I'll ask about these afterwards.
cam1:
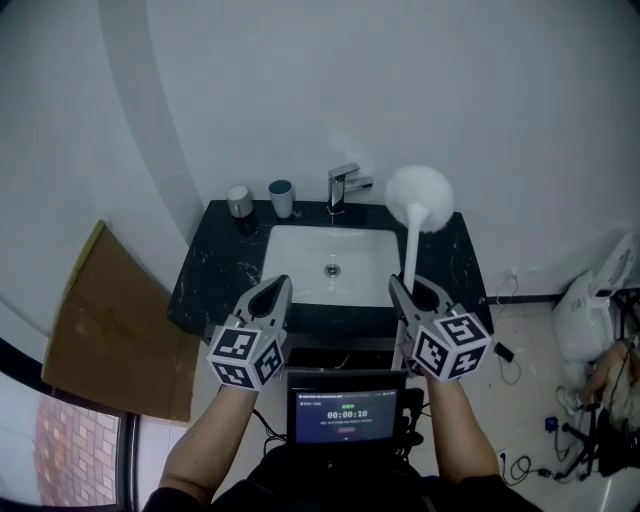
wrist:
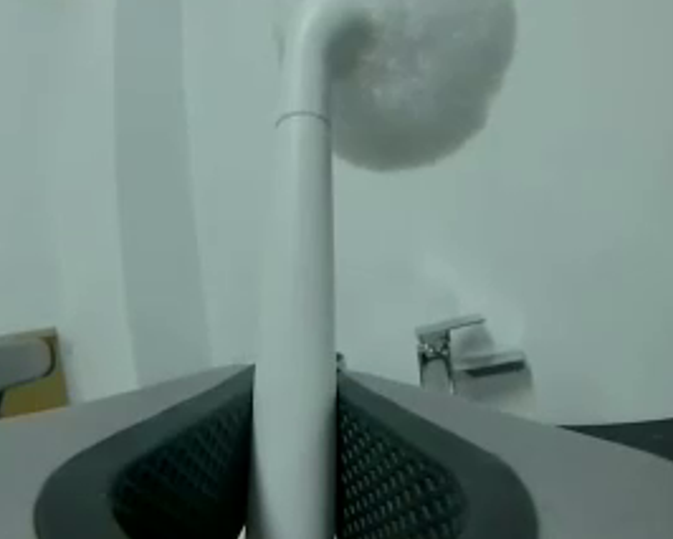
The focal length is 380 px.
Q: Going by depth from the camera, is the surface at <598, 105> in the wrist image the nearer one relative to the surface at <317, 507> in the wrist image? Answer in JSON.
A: {"value": false}
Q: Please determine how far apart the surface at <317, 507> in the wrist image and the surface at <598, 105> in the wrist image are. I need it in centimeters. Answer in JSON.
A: {"value_cm": 62.0}
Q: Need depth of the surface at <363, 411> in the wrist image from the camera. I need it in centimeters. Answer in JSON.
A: {"value_cm": 8.4}
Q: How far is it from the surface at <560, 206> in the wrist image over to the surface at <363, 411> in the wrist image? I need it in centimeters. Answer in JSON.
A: {"value_cm": 57.6}
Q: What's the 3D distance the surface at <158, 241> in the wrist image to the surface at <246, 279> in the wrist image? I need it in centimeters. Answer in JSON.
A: {"value_cm": 22.2}
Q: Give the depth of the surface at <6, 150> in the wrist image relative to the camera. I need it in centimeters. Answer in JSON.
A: {"value_cm": 78.1}
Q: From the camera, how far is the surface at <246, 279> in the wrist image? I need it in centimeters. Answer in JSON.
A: {"value_cm": 85.9}
